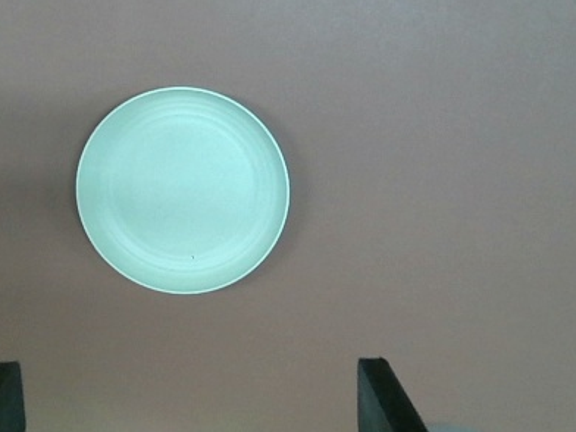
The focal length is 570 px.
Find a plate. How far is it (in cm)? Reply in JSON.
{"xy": [184, 182], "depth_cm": 61.2}
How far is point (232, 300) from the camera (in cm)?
64.7
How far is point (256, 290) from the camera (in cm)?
64.3
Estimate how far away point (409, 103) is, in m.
0.59
